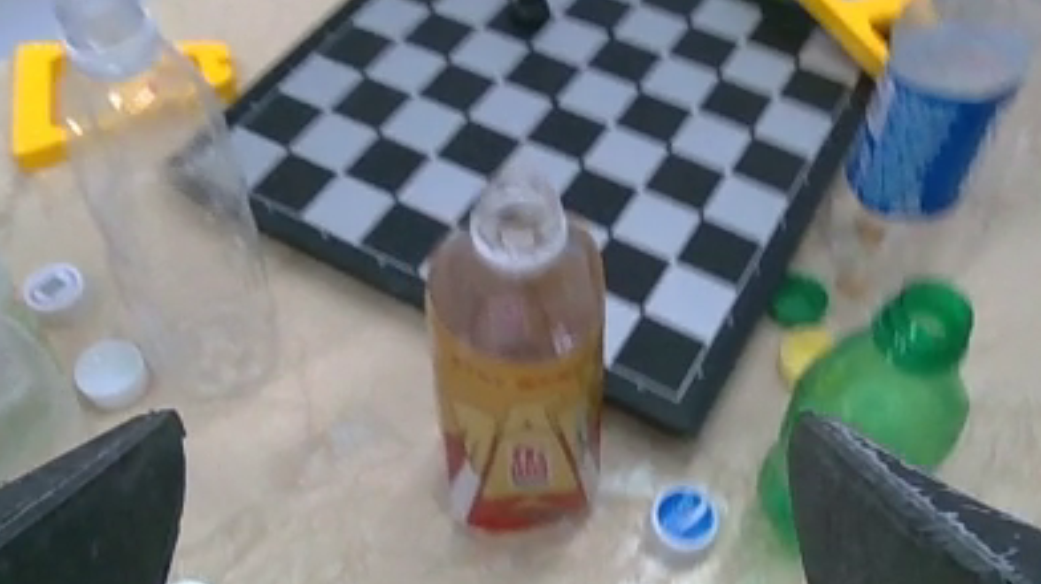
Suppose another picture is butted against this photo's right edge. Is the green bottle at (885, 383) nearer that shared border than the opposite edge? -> yes
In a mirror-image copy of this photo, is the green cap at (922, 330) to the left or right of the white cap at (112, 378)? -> left
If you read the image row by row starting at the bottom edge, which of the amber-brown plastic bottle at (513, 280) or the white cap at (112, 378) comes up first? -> the white cap
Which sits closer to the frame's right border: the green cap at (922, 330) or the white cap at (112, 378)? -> the green cap
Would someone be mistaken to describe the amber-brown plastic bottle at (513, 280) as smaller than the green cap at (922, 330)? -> yes
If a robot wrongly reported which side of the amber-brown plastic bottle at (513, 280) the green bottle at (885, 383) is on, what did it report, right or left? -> left
